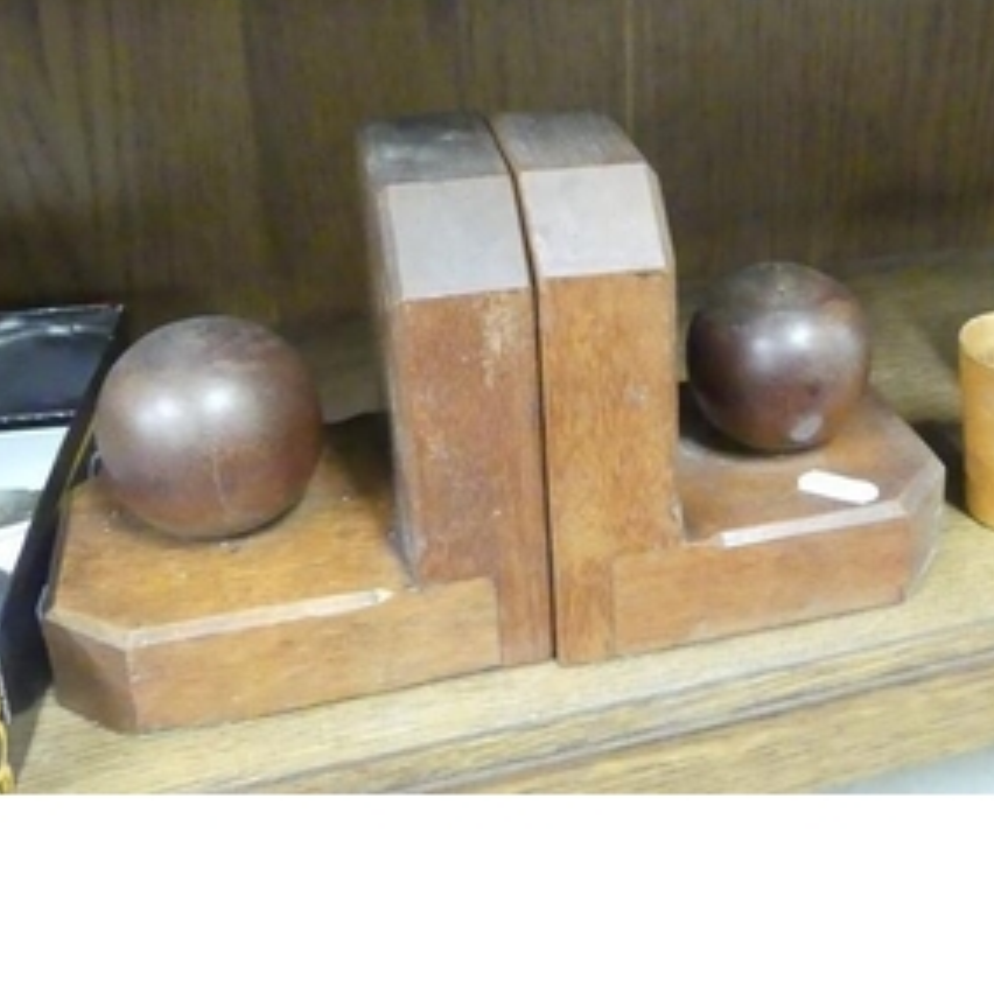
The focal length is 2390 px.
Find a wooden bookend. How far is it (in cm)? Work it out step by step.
Pixel: (600, 358)
Opposite edges: (586, 113), (614, 652)
Apparent size = √((614 − 586)² + (652 − 113)²) = 540 px
Real size ≈ 14.6 cm
Depth = focal length × real size ÷ apparent size = 2390 × 14.6 ÷ 540 = 64.6 cm
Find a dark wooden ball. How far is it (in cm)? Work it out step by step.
Pixel: (208, 428)
Opposite edges: (103, 470), (313, 383)
Apparent size = √((313 − 103)² + (470 − 383)²) = 227 px
Real size ≈ 6.1 cm
Depth = focal length × real size ÷ apparent size = 2390 × 6.1 ÷ 227 = 64.2 cm
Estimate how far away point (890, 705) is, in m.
0.721
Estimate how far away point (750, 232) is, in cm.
94.6
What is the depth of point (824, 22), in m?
0.916
